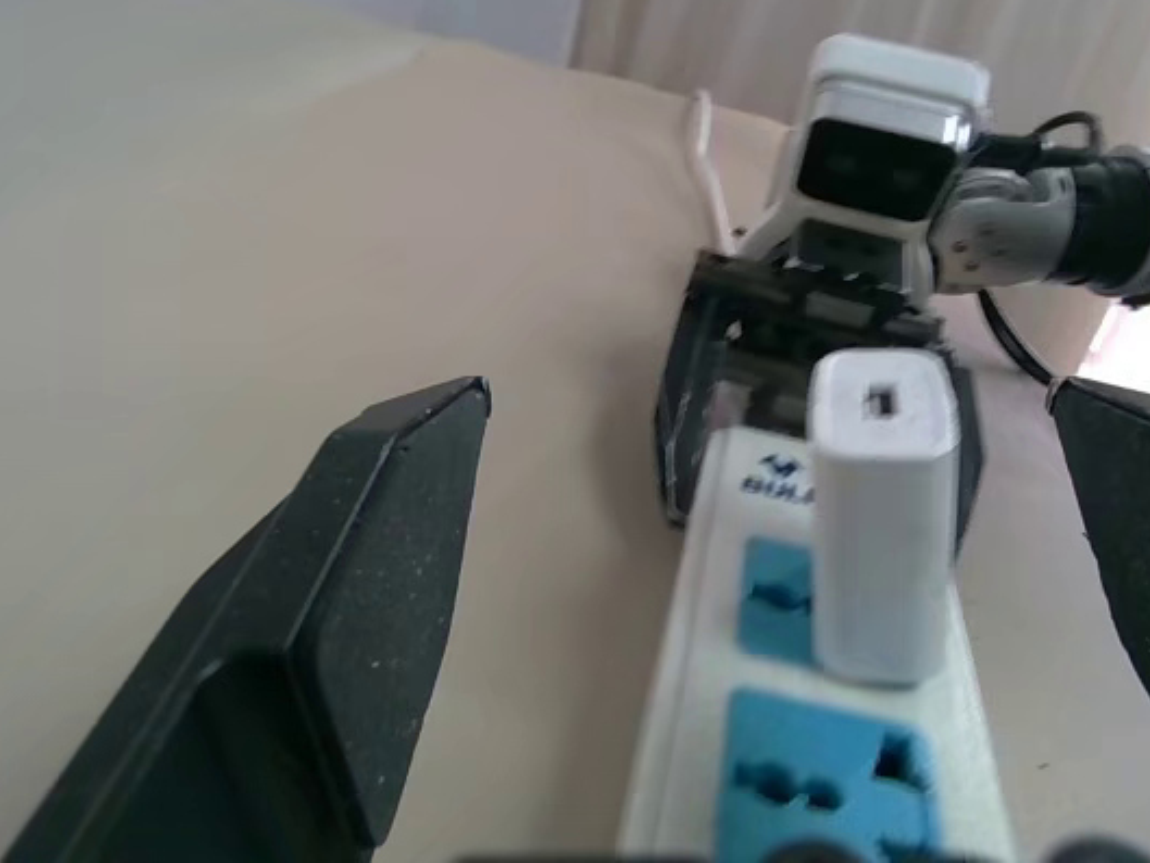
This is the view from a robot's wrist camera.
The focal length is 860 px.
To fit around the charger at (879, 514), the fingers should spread 0.024 metres.
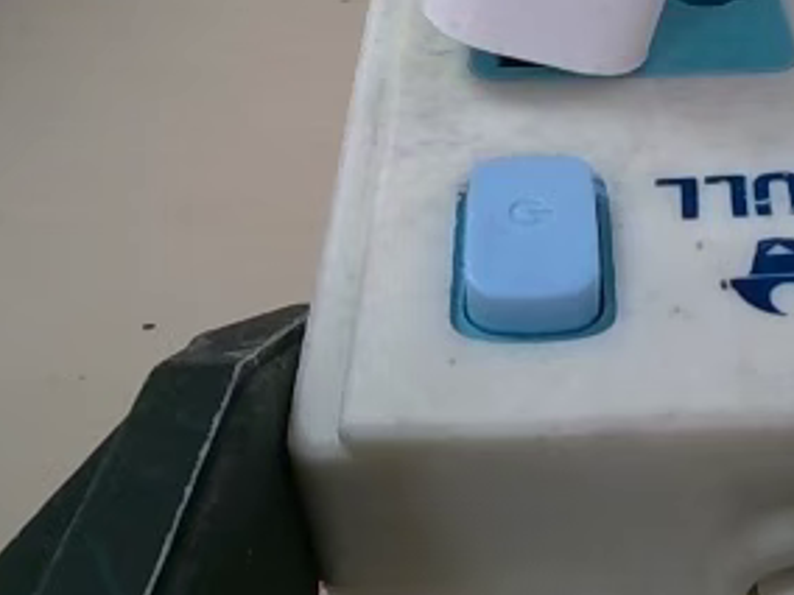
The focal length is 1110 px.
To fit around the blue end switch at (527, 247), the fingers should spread 0.012 metres.
